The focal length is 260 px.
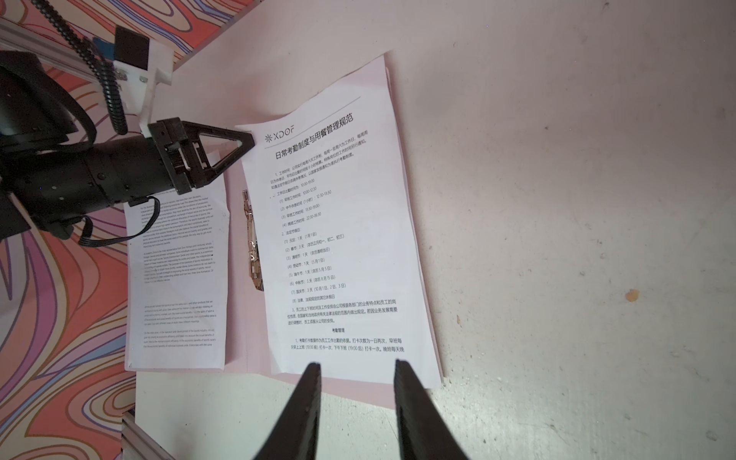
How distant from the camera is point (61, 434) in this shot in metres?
0.522

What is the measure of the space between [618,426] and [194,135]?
0.430m

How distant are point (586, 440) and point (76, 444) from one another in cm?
87.5

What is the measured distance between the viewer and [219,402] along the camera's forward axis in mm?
402

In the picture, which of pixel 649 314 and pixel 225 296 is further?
pixel 225 296

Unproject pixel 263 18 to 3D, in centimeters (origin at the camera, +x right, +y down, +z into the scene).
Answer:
(-13.6, -29.7, 38.6)

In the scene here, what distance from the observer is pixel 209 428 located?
413 millimetres

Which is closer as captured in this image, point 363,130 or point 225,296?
point 363,130

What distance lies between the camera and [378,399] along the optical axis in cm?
25.8

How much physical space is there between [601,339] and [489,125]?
16.4 centimetres

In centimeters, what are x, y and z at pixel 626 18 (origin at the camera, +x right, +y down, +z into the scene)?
(18.2, -13.2, 17.3)

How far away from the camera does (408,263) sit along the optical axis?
0.246 m

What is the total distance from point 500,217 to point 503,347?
3.78 inches

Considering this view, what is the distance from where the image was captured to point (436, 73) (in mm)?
240

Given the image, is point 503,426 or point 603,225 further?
point 503,426

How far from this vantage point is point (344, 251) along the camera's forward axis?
0.286 metres

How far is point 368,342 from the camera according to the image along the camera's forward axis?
0.266 metres

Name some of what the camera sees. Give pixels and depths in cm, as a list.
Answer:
- pale pink cardstock folder (246, 326): 37.4 cm
